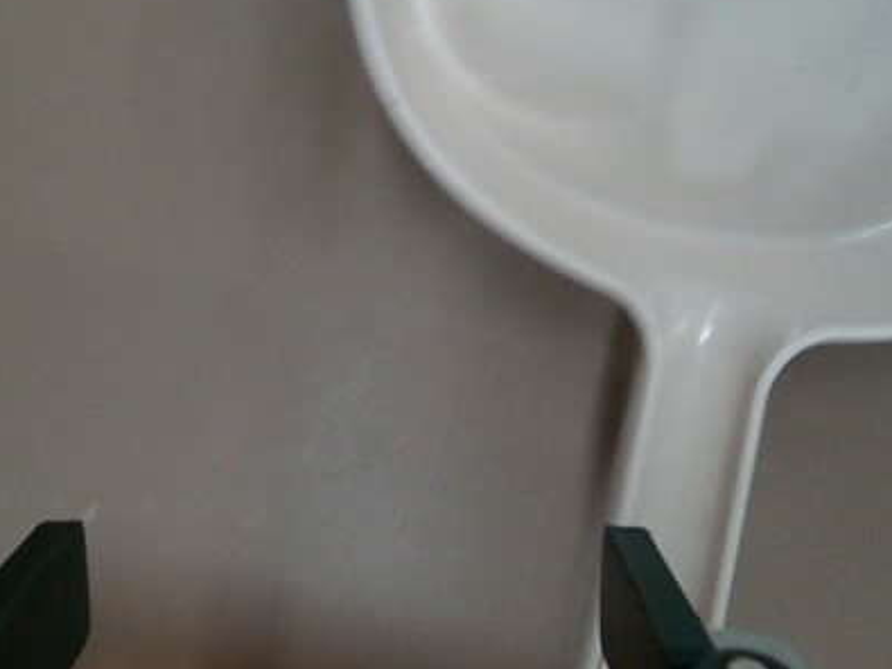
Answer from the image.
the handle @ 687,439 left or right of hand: right
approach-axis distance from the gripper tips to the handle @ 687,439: 7.3 cm
